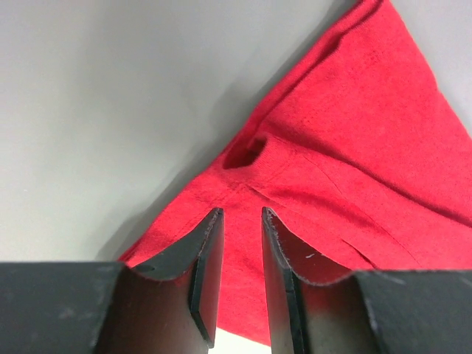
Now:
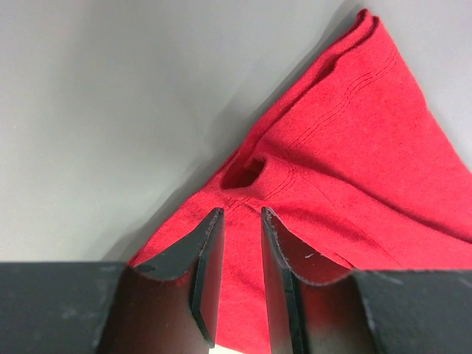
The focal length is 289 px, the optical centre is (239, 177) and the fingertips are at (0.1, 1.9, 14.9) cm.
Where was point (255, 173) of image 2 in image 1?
[257, 154]
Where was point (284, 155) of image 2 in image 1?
[287, 136]
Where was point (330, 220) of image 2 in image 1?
[336, 205]
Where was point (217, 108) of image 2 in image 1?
[218, 92]
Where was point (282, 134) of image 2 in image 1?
[285, 115]
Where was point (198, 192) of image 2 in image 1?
[201, 174]
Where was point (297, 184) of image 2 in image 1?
[301, 166]
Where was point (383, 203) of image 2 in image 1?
[392, 188]
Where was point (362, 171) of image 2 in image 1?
[369, 155]
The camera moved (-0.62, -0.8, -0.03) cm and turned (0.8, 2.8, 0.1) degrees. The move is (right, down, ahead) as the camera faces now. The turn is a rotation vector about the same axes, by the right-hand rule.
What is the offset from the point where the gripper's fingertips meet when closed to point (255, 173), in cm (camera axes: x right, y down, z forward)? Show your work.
In image 1: (257, 154)
Lens distortion: small
Corrected for the turn = (257, 154) rotated by (-0.8, -2.8, -0.1) degrees = (243, 158)
Parallax in y = 158 - 173 = -15 px
Pixels from centre = 158 - 177 = -19 px
Depth = (focal length * move down - pixels from centre * move ahead) / parallax = (289 * (-0.8) - (-19) * (-0.03)) / (-15) = (-231.2 - 0.57) / (-15) = -231.77 / (-15) = 15.5 cm
Right of the camera = (x - centre x) * depth / focal length = (255 - 239) * 15.5 / 289 = 0.9 cm
Down from the camera = (y - centre y) * depth / focal length = (173 - 177) * 15.5 / 289 = -0.2 cm
Offset = (right, down, depth) - fingertips = (0.9, -0.2, 15.5) - (0.1, 1.9, 14.9) = (0.8, -2.1, 0.6) cm
Between the fingers? no
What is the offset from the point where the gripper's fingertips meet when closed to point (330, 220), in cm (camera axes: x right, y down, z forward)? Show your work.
In image 1: (336, 205)
Lens distortion: small
Corrected for the turn = (336, 205) rotated by (-0.8, -2.8, -0.1) degrees = (321, 208)
Parallax in y = 208 - 220 = -12 px
Pixels from centre = 208 - 177 = 31 px
Depth = (focal length * move down - pixels from centre * move ahead) / parallax = (289 * (-0.8) - 31 * (-0.03)) / (-12) = (-231.2 - (-0.93)) / (-12) = -230.27 / (-12) = 19.2 cm
Right of the camera = (x - centre x) * depth / focal length = (330 - 239) * 19.2 / 289 = 6.0 cm
Down from the camera = (y - centre y) * depth / focal length = (220 - 177) * 19.2 / 289 = 2.9 cm
Offset = (right, down, depth) - fingertips = (6.0, 2.9, 19.2) - (0.1, 1.9, 14.9) = (5.9, 1.0, 4.3) cm
Between the fingers? no
